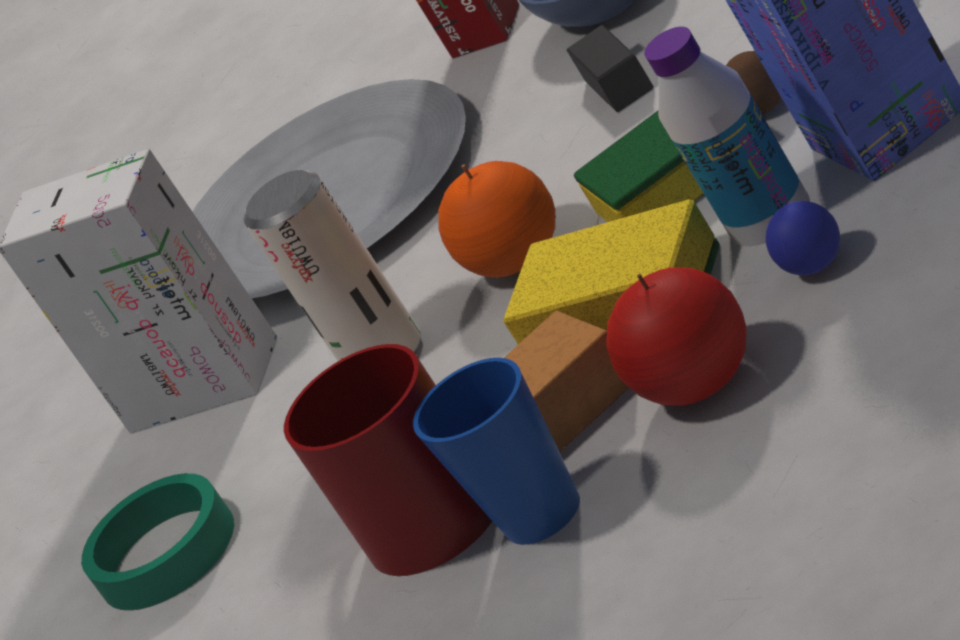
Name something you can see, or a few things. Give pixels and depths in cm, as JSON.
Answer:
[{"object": "mug", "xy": [382, 461], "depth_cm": 227.0}, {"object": "plate", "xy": [355, 159], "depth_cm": 273.0}]

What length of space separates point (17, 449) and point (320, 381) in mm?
394

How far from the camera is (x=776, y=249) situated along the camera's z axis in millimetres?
2330

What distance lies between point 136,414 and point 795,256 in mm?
488

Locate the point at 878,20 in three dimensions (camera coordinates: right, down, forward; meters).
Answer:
(0.230, -0.173, 2.360)

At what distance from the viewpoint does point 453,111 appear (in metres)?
2.692

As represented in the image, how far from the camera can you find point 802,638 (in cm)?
209.0

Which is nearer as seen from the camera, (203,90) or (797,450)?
(797,450)

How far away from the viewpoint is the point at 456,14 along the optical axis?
2.756 metres

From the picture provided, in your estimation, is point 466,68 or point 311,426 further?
point 466,68

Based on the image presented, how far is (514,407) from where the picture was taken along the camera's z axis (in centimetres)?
223.2

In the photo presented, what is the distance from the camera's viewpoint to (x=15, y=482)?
2.630 meters

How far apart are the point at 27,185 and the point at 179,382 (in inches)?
17.36

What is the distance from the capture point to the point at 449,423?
228.3 cm

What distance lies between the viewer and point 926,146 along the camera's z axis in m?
2.394

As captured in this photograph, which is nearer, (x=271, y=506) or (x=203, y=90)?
(x=271, y=506)

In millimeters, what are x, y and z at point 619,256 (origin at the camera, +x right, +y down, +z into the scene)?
(82, -37, 2396)

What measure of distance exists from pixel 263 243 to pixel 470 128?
28.5 cm
